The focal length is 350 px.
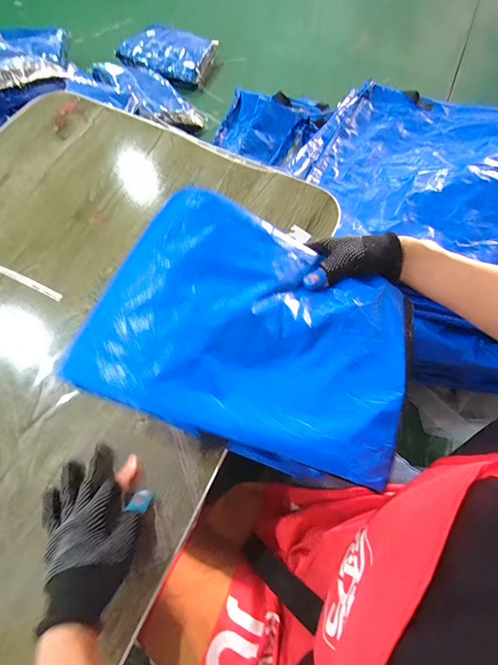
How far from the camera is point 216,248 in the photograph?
356mm

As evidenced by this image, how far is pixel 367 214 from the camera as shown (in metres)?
0.89

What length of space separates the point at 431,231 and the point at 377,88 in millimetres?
603

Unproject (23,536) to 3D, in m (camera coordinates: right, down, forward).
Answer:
(-0.242, 0.219, 0.377)

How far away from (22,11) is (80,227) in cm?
184.5

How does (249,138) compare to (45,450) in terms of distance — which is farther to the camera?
(249,138)

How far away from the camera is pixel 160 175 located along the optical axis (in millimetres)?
584

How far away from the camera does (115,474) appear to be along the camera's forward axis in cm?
39.3

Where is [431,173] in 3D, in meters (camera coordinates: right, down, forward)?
(0.477, -0.412, 0.913)

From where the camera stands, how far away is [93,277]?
0.51 metres

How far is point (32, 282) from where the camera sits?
1.634 feet

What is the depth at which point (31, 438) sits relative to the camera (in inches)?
16.41

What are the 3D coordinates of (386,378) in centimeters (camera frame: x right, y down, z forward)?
(13.7, 4.6, 34.6)

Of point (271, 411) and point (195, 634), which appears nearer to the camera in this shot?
point (271, 411)

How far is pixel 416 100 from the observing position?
112.2 centimetres

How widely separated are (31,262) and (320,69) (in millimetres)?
1642

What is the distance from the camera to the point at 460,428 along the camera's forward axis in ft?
2.81

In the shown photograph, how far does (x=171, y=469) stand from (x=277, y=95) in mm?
1142

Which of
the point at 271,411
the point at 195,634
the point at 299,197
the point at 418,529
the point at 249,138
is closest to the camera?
the point at 418,529

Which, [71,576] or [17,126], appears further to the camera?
[17,126]

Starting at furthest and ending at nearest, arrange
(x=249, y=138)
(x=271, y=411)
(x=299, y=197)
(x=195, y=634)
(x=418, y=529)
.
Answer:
(x=249, y=138) → (x=299, y=197) → (x=195, y=634) → (x=271, y=411) → (x=418, y=529)

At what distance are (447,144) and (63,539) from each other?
50.60 inches

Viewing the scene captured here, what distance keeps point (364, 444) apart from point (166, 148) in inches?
22.05
